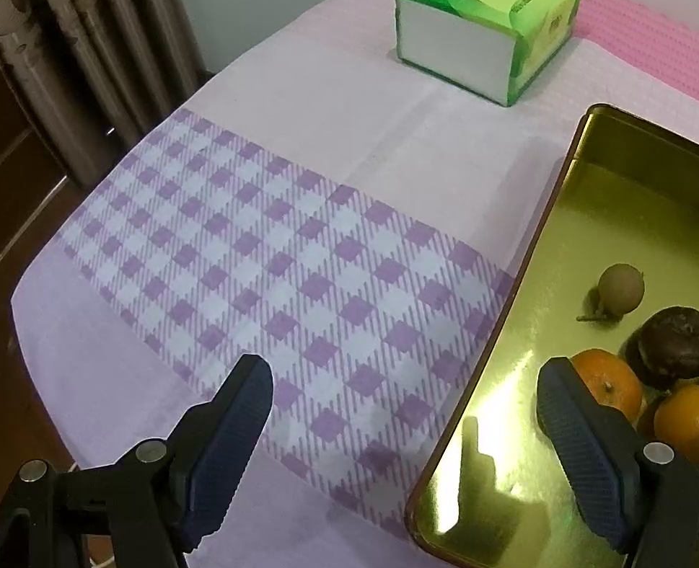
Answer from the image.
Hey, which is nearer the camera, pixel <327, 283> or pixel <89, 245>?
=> pixel <327, 283>
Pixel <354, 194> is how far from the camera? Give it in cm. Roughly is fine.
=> 24cm
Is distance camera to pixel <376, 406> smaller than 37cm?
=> yep
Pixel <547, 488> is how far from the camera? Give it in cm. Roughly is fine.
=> 17cm
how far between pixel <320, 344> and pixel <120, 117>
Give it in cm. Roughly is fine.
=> 95cm
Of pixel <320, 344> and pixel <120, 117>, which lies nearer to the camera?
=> pixel <320, 344>
